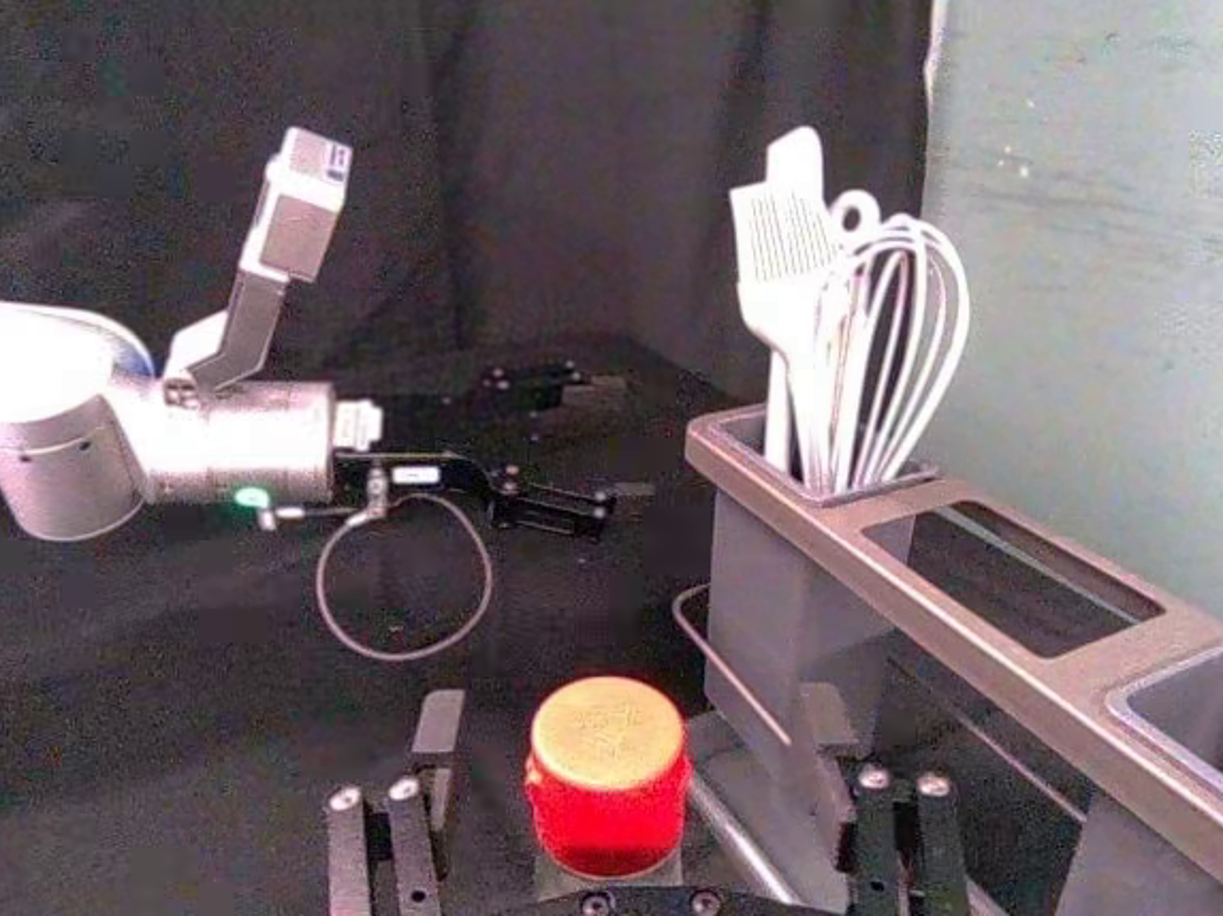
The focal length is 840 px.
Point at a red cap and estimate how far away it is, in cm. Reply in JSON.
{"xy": [609, 780], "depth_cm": 14.6}
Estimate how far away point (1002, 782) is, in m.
0.348
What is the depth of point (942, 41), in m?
0.828
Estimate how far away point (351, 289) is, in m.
0.797
